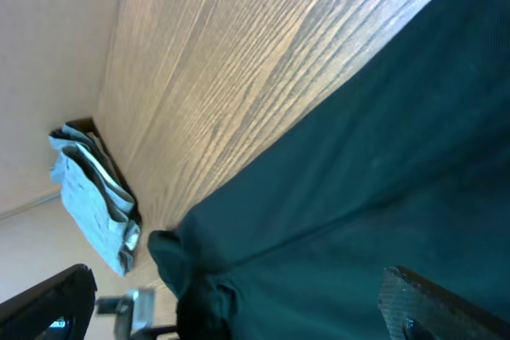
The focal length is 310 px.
Which way should I jog the tool to line it up with the dark fabric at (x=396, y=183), left or right? Format: JSON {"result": "right"}
How far ahead of the fingertips, along the approach axis, is the dark fabric? (Unit: inches) Format: JSON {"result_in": 4.3}
